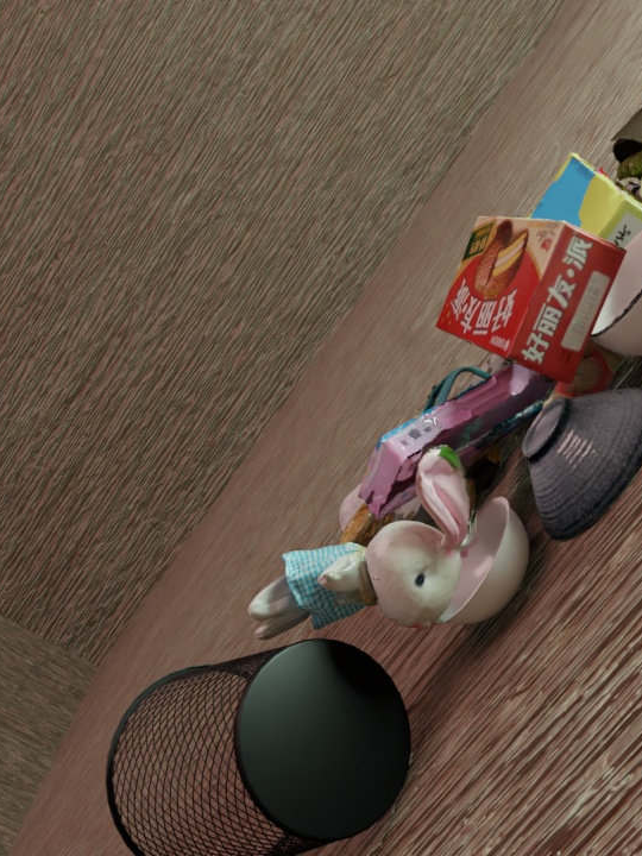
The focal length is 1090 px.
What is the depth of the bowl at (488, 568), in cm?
85.3
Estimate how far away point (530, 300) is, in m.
0.892
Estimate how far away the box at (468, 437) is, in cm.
93.9
